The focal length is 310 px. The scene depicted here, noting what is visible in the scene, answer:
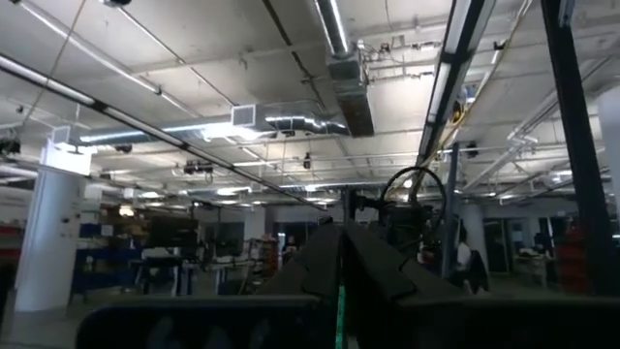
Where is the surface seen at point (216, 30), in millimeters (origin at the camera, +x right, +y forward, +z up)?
(-775, 2510, 1181)

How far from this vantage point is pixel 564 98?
662 mm

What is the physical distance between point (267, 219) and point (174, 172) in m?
1.678

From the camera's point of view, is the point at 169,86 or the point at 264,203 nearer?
the point at 169,86

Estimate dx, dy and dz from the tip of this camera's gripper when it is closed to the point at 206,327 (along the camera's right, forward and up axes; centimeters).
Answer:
(-2.2, -7.4, 0.2)

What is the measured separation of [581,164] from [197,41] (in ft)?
9.015

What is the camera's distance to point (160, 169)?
4939 mm

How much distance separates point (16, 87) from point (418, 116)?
14.296ft

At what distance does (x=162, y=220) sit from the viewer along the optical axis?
4.275 meters

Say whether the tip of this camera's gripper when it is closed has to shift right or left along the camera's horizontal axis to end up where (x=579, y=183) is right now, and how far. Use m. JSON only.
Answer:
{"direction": "right", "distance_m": 0.521}

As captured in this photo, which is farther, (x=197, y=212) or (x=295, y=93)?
(x=197, y=212)

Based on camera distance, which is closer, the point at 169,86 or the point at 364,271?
the point at 364,271

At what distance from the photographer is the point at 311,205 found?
5.088 meters

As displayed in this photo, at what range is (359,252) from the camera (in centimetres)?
8.0

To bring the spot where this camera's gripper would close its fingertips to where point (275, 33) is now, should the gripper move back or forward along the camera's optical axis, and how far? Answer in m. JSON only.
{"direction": "forward", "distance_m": 2.443}

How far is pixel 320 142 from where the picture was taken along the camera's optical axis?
4.633m

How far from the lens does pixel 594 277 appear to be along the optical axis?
58.5 centimetres

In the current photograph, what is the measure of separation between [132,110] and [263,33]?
203.2cm

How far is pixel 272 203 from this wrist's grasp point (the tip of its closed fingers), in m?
5.003

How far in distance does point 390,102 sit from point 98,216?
14.942 feet

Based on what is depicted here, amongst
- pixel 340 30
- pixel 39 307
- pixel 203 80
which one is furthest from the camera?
pixel 39 307

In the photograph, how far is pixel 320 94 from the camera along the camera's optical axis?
11.140 feet

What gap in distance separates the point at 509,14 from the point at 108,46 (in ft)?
10.643

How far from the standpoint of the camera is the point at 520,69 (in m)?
2.917

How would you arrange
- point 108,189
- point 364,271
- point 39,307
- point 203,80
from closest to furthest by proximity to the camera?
point 364,271, point 203,80, point 39,307, point 108,189

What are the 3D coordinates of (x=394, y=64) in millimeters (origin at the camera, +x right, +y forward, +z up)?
(755, 2886, 1041)

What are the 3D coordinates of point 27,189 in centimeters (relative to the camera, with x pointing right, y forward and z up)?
(-402.4, 438.0, -17.1)
